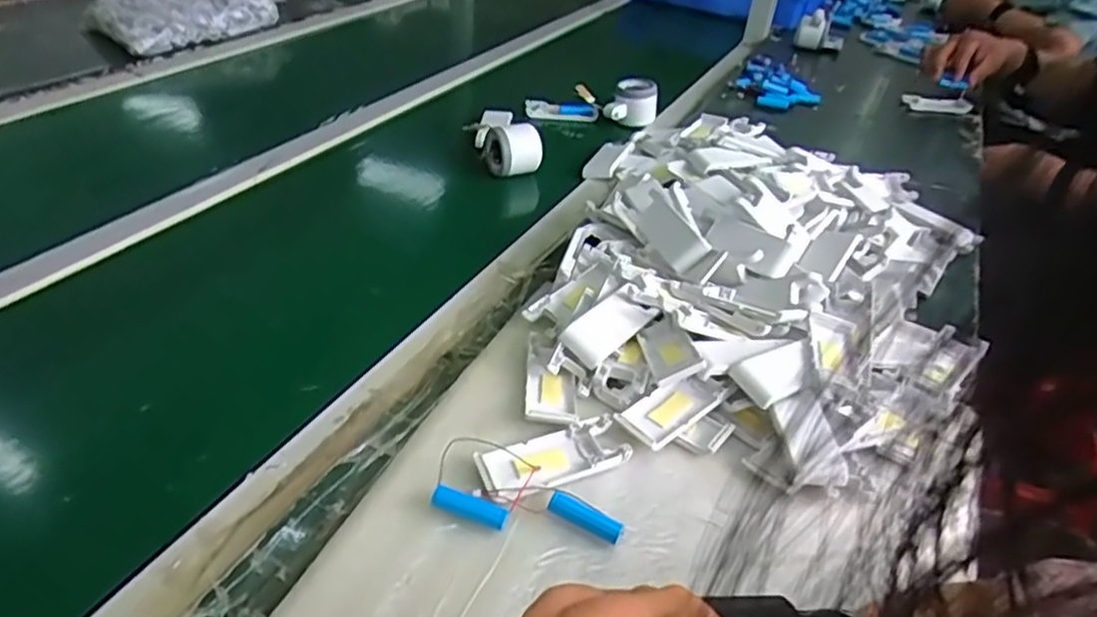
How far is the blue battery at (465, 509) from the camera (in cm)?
46.5
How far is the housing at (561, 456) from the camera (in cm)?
49.9
